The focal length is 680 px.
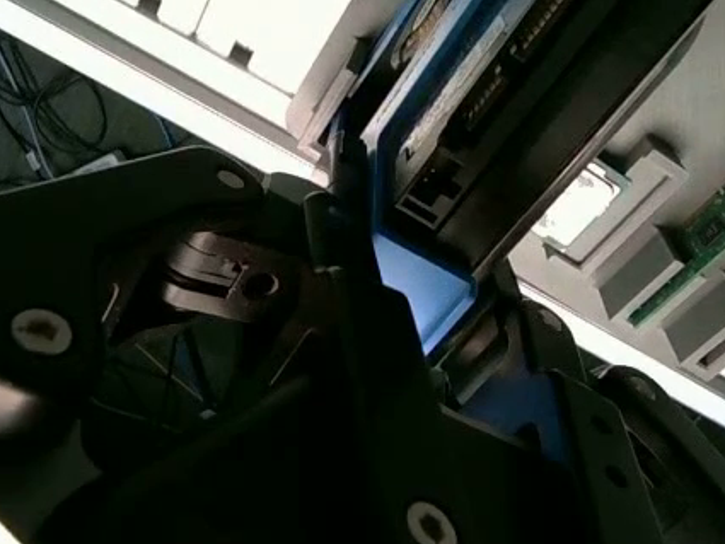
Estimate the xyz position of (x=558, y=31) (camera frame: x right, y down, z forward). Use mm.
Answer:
(33, -40, 113)

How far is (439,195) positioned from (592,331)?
20.5 centimetres

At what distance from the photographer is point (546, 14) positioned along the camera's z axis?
4.44 inches

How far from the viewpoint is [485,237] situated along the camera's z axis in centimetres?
13.1

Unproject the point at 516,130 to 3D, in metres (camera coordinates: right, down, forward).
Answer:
(0.027, -0.025, 0.122)

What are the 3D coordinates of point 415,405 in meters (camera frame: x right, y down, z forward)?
(0.006, 0.016, 0.082)

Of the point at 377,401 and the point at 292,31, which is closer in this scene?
the point at 377,401

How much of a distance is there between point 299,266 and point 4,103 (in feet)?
4.179

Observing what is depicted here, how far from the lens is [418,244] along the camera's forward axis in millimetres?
131

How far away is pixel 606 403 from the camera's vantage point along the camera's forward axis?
0.104 m

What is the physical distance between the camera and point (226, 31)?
0.834 ft

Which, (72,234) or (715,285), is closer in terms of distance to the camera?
(72,234)

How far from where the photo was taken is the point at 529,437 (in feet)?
0.342

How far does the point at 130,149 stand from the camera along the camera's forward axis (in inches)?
47.39

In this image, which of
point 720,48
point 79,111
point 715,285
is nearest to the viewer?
point 720,48

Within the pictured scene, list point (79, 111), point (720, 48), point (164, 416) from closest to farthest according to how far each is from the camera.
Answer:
point (720, 48)
point (79, 111)
point (164, 416)

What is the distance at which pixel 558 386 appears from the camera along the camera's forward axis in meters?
0.105

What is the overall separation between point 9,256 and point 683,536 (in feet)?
0.330

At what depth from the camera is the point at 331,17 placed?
247mm

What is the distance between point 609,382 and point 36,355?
3.78 inches

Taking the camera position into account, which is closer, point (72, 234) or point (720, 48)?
point (72, 234)

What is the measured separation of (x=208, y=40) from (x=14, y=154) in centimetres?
114.6
